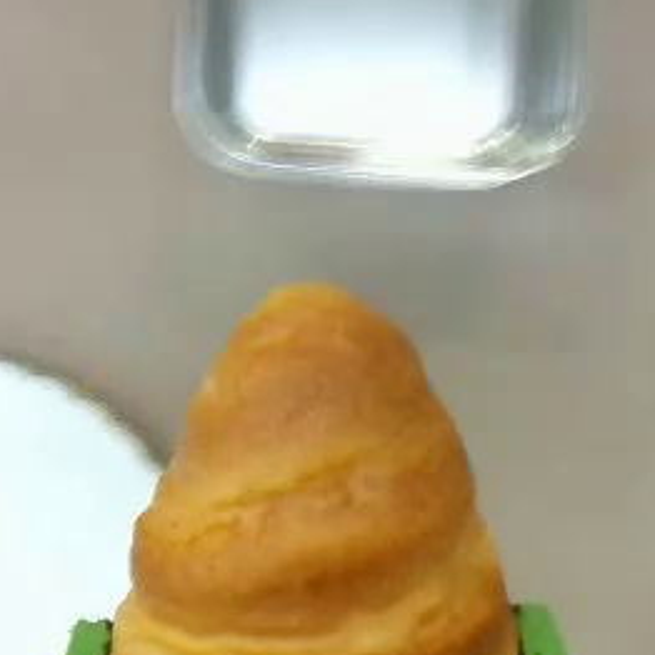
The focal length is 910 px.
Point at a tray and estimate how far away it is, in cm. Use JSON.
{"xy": [381, 28], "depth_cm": 31.9}
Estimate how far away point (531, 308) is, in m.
0.342
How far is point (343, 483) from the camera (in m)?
0.119
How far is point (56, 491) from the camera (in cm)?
35.2
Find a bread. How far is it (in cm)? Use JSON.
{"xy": [313, 636], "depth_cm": 11.8}
